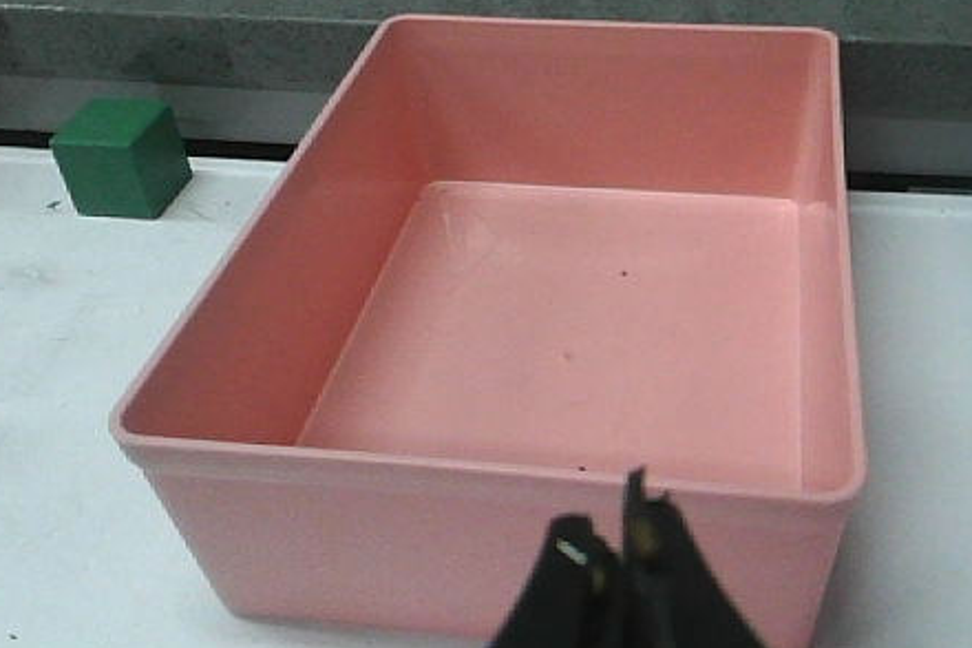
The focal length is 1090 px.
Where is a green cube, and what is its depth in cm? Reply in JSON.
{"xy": [122, 155], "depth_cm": 59.4}
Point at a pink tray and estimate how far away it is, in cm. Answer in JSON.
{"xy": [544, 266], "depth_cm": 57.2}
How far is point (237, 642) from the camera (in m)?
0.407
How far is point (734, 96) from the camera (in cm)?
57.9
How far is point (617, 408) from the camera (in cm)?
49.1
